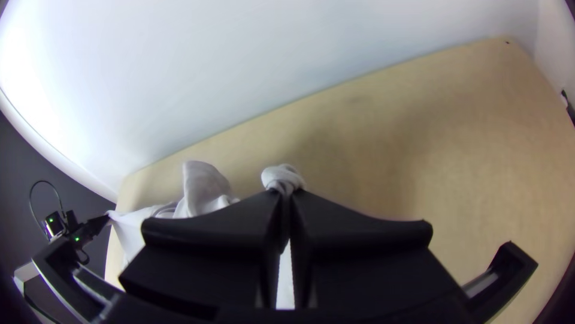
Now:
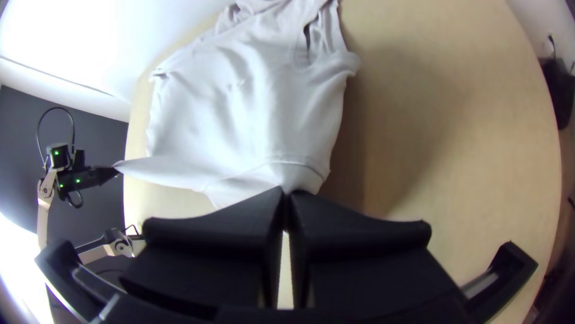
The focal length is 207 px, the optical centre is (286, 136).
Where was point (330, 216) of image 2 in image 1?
on the gripper
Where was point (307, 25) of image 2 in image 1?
hidden
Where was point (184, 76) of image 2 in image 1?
hidden
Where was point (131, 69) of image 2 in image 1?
[112, 172]
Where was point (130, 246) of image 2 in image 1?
out of view
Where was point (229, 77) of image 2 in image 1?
hidden
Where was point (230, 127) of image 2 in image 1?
out of view
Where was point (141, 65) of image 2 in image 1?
[122, 172]
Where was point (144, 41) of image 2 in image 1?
[121, 152]
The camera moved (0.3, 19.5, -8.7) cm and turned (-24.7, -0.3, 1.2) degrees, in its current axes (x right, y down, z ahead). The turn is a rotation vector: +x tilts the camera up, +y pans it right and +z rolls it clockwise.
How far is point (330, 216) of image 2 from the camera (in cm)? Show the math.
In image 1: it moves with the camera, so can't triangulate
Estimated depth ≈ 5.7 cm
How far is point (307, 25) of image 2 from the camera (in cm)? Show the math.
In image 1: hidden, so can't triangulate
Estimated depth ≈ 28.4 cm
